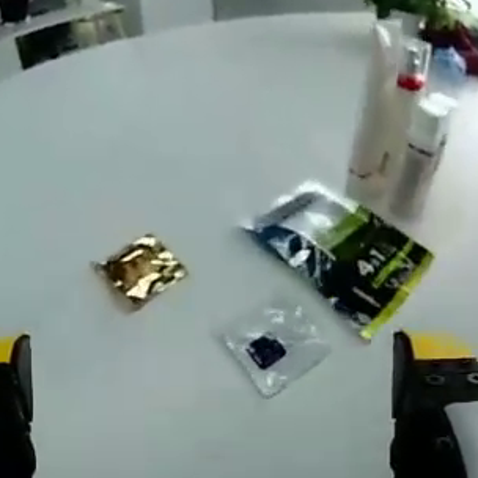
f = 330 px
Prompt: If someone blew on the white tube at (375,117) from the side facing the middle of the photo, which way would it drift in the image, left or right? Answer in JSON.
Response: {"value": "right"}

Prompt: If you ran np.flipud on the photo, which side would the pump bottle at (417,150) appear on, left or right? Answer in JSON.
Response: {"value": "right"}

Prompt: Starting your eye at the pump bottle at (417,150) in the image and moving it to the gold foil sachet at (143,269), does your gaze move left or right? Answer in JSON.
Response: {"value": "left"}

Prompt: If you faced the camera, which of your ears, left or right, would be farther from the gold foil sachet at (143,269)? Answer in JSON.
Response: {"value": "left"}

